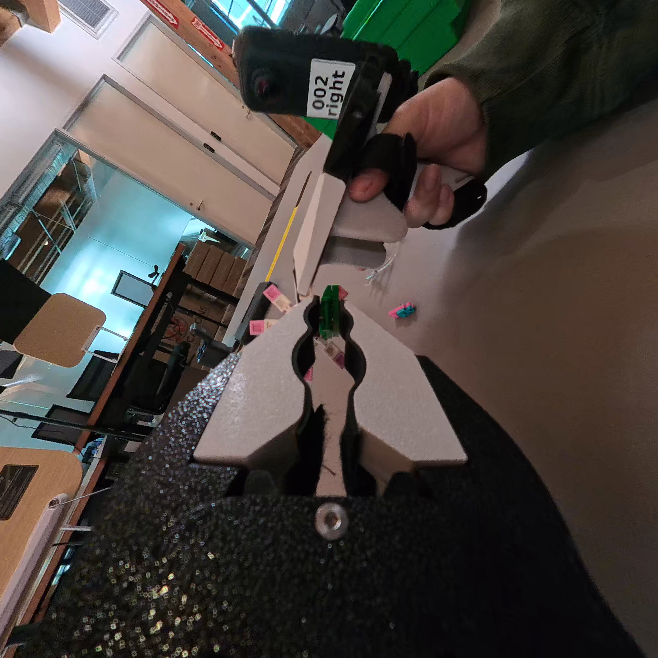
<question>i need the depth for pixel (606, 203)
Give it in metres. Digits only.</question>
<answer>0.154</answer>
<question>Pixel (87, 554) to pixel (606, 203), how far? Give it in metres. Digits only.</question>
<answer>0.250</answer>
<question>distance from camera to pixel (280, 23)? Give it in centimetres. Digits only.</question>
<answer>423.8</answer>
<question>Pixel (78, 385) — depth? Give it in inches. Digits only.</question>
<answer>83.3</answer>
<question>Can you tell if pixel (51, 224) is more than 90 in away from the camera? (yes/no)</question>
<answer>Yes.</answer>
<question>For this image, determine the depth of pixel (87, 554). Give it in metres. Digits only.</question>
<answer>0.050</answer>
